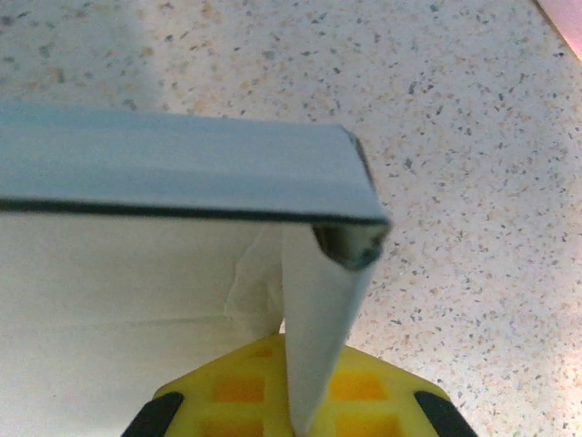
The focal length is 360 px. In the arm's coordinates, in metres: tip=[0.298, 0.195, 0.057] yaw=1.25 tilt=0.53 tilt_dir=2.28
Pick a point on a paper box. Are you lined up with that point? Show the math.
Paper box: pixel (165, 237)
Where the gripper would land: (271, 321)
Gap right in the image ≈ -0.034 m
Gap up in the image ≈ 0.030 m
Image right, in the arm's axes = (cos(yaw), sin(yaw)) = (cos(1.25), sin(1.25)) = (0.315, 0.949)
Image up, in the arm's axes = (-sin(yaw), cos(yaw)) = (-0.949, 0.315)
Move = gap right · image right + gap up · image up = -0.034 · (0.315, 0.949) + 0.030 · (-0.949, 0.315) = (-0.039, -0.023) m
Goal = tip + move = (0.298, 0.195) + (-0.039, -0.023) = (0.259, 0.172) m
Length of the move = √((-0.039)² + (-0.023)²) = 0.045 m
Lined up (within 0.02 m)? 0.045 ≥ 0.02, so no
